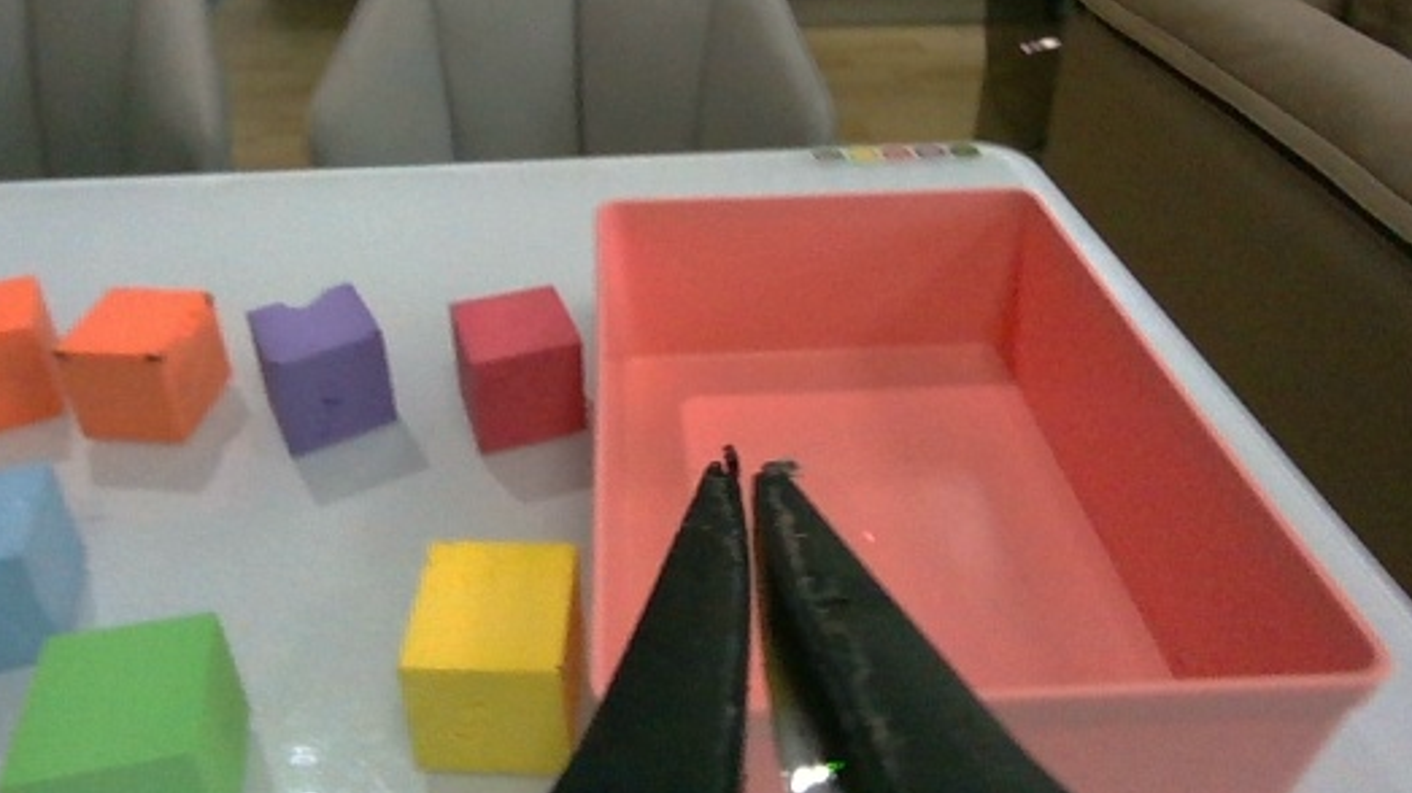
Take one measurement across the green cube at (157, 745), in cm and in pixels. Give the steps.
Real size: about 8.7 cm
Endpoints: (3, 768), (246, 733)
Size in the image = sqrt((246 - 3)^2 + (768 - 733)^2) = 246 px
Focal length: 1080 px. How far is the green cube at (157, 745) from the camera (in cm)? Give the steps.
Distance from the camera = focal length * real size / size in the image = 1080 * 8.7 / 246 = 38.2 cm
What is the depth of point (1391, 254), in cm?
105.8
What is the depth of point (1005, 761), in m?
0.064
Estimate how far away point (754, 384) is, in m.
0.619
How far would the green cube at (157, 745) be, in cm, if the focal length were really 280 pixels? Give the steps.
Distance from the camera = focal length * real size / size in the image = 280 * 8.7 / 246 = 9.9 cm
